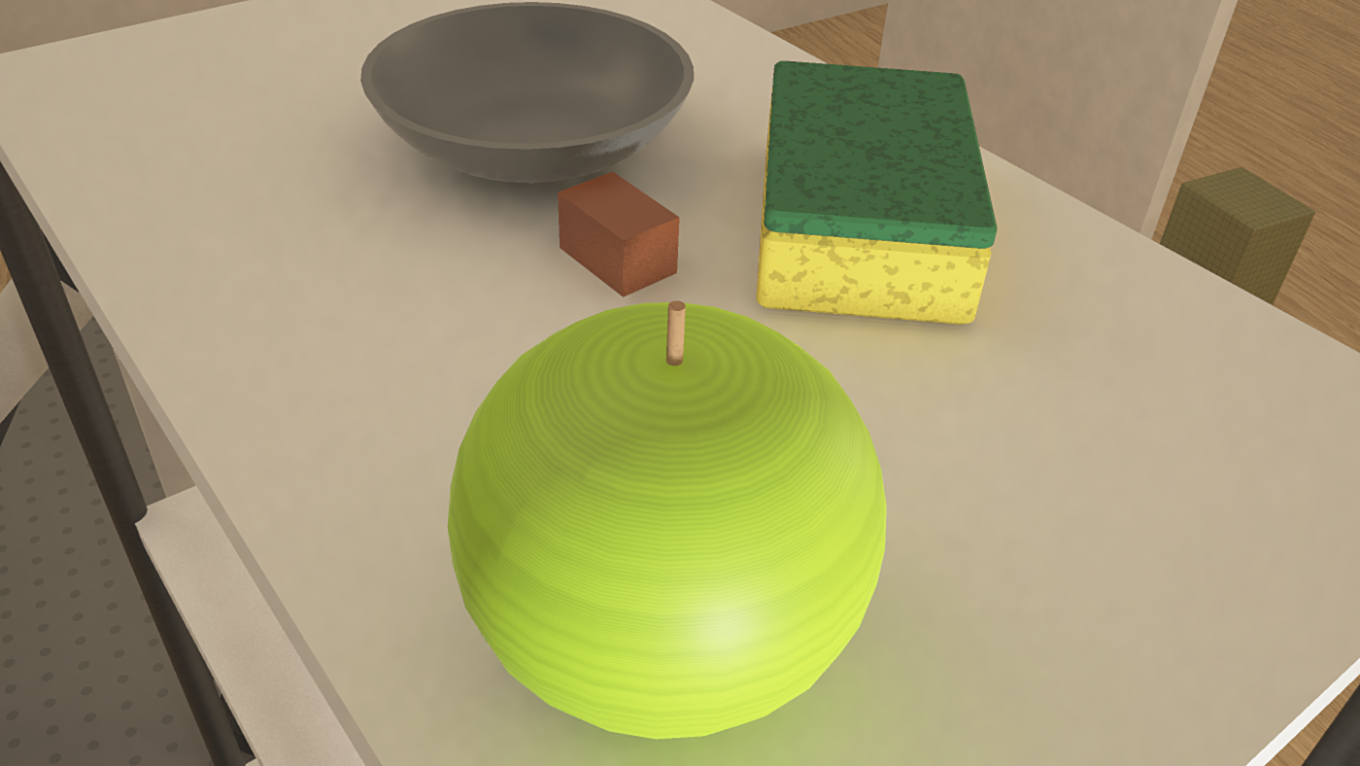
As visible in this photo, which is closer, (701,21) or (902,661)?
(902,661)

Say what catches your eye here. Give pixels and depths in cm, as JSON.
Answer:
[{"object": "bowl", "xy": [527, 88], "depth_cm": 37.1}, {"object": "sponge", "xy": [873, 195], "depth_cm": 28.1}]

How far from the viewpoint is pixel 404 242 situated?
31.0 centimetres

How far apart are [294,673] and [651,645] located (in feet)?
1.128

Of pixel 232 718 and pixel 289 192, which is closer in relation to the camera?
pixel 289 192

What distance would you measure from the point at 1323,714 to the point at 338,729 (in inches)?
73.90

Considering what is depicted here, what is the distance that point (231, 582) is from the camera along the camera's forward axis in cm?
49.2

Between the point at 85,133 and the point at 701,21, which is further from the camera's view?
the point at 701,21

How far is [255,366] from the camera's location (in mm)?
269

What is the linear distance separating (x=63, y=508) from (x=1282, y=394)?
44.49 inches

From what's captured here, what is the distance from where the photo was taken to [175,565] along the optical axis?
0.498 metres

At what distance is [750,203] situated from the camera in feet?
1.090

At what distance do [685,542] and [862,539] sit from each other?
0.030 metres

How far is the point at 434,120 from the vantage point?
0.351m

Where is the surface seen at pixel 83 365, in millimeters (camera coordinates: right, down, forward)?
(-239, -7, 460)

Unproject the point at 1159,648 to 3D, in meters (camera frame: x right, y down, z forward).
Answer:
(0.090, 0.050, 0.216)

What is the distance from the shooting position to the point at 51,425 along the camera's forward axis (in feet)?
3.953

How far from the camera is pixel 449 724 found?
19.9 cm
